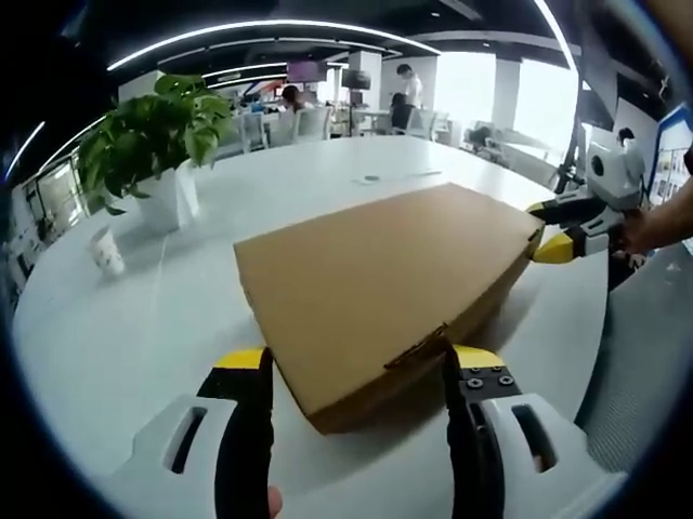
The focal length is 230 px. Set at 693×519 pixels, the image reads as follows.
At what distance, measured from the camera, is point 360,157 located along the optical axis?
73.6cm

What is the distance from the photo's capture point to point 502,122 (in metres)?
3.549

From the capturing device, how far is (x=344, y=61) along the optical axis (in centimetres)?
520.3

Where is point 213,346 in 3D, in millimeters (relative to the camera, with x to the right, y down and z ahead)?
(-147, 99, 189)

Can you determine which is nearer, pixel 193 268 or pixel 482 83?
pixel 193 268

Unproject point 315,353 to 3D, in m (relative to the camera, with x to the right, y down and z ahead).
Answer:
(-0.018, 0.046, 0.095)

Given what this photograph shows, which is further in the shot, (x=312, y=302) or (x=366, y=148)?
(x=366, y=148)

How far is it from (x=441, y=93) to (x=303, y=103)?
4.342 metres

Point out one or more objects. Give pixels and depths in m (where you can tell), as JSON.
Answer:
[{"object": "small paper cup", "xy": [104, 251]}, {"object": "flat brown cardboard shoe box", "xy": [375, 287], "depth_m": 0.129}, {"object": "white table", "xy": [131, 346]}, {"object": "potted plant", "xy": [152, 131]}]

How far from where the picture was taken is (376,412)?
0.501 ft

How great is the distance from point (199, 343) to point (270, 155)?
0.777 meters

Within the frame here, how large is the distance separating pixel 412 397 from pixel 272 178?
575 millimetres

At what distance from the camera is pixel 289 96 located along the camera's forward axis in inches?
70.99

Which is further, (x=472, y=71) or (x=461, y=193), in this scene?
(x=472, y=71)

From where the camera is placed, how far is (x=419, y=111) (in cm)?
252.8

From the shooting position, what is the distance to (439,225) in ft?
0.616

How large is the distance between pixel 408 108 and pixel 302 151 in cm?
250.5

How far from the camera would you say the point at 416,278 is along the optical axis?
134mm
